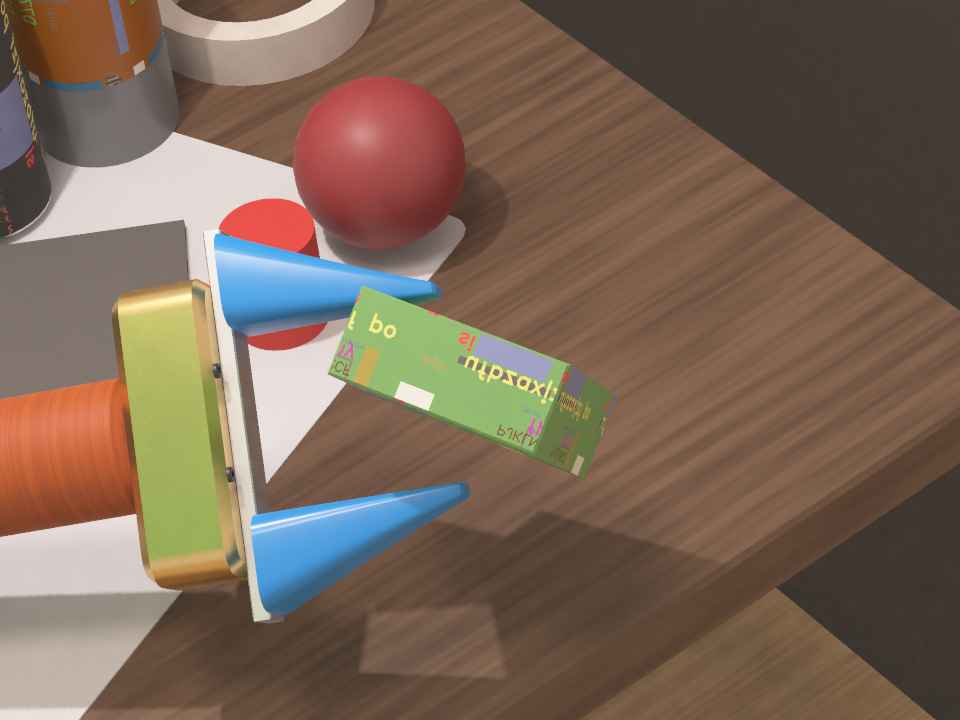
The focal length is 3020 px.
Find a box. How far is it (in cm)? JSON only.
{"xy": [473, 381], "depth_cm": 92.5}
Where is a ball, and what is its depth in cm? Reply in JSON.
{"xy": [379, 162], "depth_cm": 113.2}
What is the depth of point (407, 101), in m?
1.143
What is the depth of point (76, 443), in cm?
97.1
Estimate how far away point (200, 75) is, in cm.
126.5
